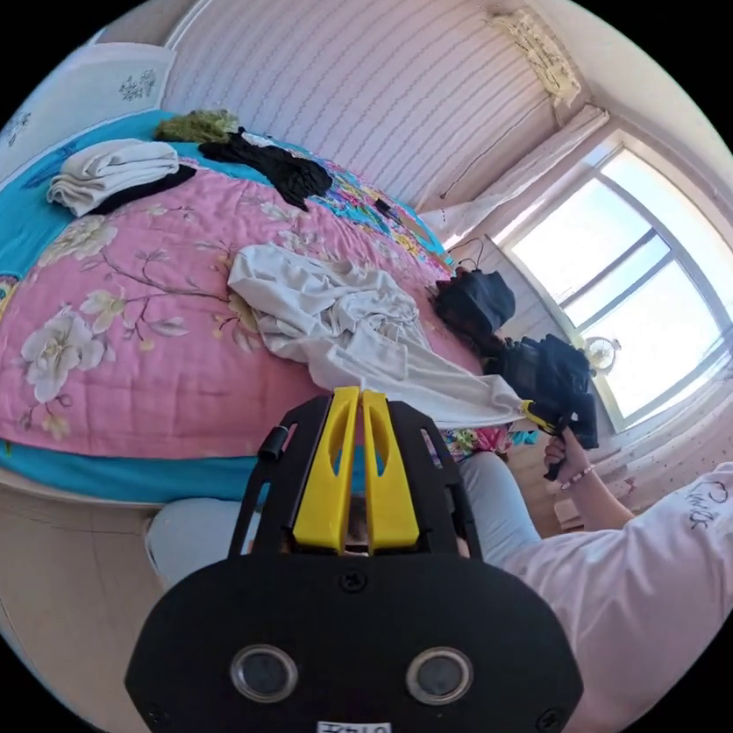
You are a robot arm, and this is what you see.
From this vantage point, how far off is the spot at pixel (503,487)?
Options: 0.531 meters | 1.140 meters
0.531 meters
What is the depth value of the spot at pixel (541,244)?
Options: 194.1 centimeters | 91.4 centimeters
194.1 centimeters
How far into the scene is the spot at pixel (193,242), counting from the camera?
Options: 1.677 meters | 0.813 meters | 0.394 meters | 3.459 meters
0.394 meters
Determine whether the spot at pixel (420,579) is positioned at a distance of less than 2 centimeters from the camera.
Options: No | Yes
No
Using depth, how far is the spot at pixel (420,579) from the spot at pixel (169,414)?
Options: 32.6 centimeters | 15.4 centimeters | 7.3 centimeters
32.6 centimeters
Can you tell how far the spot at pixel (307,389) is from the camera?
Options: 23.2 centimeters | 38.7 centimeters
38.7 centimeters
